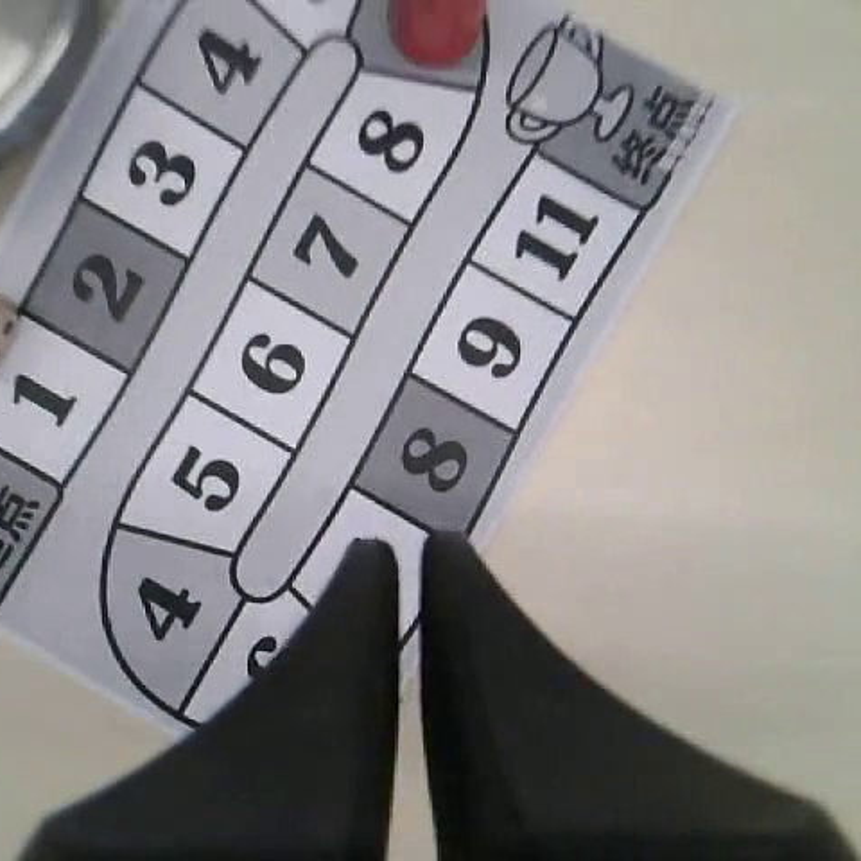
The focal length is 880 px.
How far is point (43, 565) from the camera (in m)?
0.322
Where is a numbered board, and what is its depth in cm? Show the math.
Position in the image: (316, 269)
Endpoints: (77, 673), (425, 66)
Size in the image = sqrt((425 - 77)**2 + (673 - 66)**2) = 700 px
Real size ~ 25.3 cm
Depth = focal length * real size / size in the image = 880 * 25.3 / 700 = 31.8 cm
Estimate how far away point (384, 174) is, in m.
0.322
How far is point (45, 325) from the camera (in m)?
0.323
